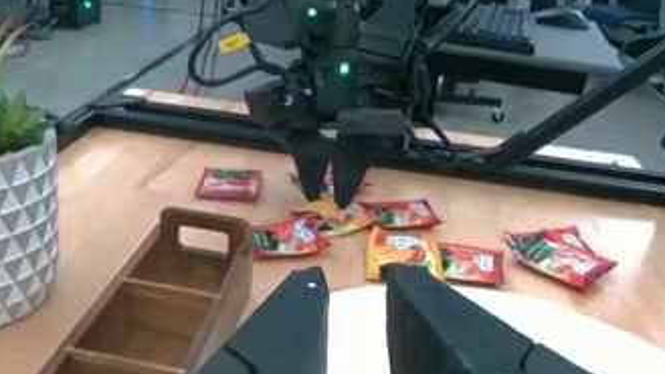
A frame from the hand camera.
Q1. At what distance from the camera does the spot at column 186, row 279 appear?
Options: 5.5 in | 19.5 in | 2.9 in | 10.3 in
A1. 19.5 in

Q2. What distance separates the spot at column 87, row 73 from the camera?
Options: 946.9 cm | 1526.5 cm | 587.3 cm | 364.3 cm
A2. 364.3 cm

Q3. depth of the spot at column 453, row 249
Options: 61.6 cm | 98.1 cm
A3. 61.6 cm

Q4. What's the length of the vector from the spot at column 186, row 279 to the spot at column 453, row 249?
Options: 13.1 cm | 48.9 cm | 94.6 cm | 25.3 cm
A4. 25.3 cm

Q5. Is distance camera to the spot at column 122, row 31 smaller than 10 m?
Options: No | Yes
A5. Yes

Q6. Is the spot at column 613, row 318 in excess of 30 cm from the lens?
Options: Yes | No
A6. Yes

